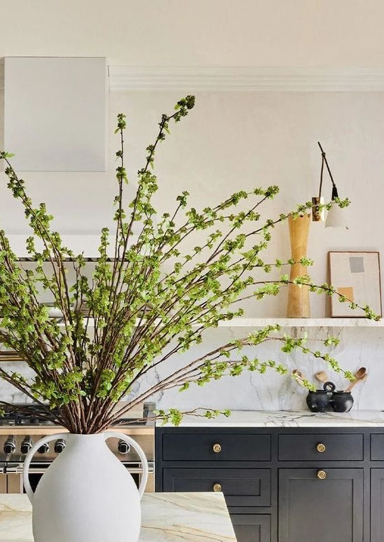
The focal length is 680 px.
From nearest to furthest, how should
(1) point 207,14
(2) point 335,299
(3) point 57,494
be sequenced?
(3) point 57,494 < (1) point 207,14 < (2) point 335,299

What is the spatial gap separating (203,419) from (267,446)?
360mm

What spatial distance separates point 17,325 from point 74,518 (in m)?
0.38

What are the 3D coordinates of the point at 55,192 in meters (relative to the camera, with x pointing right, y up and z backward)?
(-0.75, 0.43, -3.72)

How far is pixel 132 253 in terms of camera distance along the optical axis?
4.32 feet

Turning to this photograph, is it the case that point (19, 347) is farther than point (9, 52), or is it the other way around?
point (9, 52)

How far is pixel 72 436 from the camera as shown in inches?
53.6

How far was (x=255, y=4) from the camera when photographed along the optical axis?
3166 mm

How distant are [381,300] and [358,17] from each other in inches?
65.5

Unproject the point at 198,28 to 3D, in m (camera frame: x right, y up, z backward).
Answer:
(0.03, 1.22, -3.44)

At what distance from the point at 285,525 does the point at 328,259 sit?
1.59 m

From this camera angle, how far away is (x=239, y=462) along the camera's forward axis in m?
3.54

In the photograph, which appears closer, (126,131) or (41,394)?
(41,394)

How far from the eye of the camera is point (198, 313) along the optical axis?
4.58 ft

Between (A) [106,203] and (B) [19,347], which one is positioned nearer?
(B) [19,347]

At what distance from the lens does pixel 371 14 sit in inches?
130

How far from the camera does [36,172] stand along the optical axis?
3783 millimetres

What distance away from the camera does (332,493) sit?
3.52 m

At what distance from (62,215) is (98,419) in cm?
244

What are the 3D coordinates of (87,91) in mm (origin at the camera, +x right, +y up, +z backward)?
(-591, 1015, -3843)

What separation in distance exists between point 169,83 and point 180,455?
220cm

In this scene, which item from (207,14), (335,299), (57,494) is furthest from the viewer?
(335,299)

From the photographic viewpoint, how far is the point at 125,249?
133 centimetres
